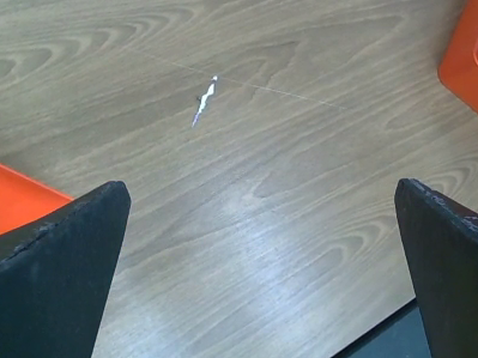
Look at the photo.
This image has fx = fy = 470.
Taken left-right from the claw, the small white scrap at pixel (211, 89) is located 4.1 centimetres to the left.
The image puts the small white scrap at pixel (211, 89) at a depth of 38.2 centimetres.
